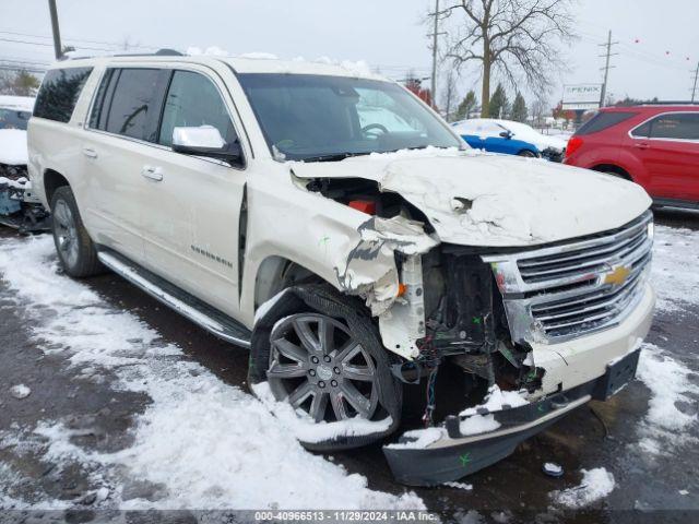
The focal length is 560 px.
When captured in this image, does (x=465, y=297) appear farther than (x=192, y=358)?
No

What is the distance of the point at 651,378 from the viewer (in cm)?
377

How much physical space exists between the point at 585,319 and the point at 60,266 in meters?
5.37

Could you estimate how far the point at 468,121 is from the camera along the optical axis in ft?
55.0

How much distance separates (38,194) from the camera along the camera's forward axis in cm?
577

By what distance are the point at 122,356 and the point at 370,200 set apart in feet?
7.60

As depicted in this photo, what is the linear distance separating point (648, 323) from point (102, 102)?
4.32 metres

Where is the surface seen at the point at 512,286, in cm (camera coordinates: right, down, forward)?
(66, 10, 226)

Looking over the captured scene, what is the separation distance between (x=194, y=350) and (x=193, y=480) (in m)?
1.51

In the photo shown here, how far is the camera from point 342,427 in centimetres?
279

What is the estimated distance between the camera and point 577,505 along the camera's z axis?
2.62 metres

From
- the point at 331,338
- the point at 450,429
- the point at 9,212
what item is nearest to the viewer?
the point at 450,429

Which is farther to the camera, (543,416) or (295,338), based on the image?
(295,338)

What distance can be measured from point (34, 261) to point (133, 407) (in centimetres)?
369

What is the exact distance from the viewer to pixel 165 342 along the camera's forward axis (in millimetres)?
4219

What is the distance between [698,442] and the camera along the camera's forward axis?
310 centimetres

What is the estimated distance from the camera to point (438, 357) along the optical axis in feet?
7.75

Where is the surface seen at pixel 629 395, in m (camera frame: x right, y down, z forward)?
(1.79, 0.85, 3.59)

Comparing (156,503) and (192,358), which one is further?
(192,358)

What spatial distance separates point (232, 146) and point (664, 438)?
115 inches

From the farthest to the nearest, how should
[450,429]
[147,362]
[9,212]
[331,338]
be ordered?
1. [9,212]
2. [147,362]
3. [331,338]
4. [450,429]

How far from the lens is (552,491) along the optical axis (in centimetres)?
271

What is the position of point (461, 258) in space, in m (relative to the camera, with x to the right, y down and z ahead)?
(0.47, -0.02, 2.36)
